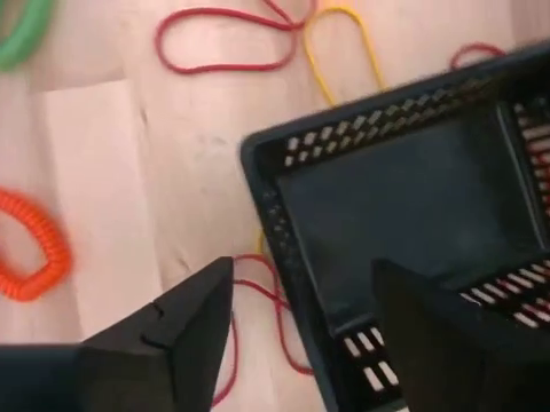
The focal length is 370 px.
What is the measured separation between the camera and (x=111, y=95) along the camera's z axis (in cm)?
18.2

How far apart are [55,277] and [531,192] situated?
24.6cm

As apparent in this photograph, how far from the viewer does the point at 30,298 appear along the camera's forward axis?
17.6 centimetres

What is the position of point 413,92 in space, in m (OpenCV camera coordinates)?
(0.050, -0.041, 0.135)

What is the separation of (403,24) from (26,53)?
0.618 feet

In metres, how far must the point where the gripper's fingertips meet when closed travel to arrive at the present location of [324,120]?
0.06

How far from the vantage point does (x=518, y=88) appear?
0.18 meters

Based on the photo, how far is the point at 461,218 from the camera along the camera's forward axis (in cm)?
19.6

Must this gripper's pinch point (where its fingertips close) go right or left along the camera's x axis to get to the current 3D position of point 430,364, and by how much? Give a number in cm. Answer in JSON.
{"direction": "right", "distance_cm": 2.1}

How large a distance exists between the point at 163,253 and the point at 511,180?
18.6 cm

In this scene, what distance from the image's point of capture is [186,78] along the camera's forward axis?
0.18m

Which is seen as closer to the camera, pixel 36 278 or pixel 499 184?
pixel 36 278

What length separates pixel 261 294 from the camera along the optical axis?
189mm

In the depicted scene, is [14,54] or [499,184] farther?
[499,184]

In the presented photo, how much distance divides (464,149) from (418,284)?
13.7cm

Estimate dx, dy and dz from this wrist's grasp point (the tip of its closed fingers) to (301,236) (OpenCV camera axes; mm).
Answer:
(3, -4, 79)

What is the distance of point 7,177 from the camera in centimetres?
17.8

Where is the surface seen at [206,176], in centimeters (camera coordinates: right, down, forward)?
(-3.4, -1.5, 18.6)

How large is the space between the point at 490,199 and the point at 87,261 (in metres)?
0.21

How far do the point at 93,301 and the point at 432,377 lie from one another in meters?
0.16

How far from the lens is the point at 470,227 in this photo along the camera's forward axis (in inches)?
7.73

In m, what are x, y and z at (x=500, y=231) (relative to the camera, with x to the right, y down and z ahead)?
(0.120, 0.014, 0.198)

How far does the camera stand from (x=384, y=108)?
13.8 centimetres

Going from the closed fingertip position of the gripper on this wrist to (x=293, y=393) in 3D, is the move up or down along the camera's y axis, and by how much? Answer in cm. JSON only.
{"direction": "down", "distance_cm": 7.7}
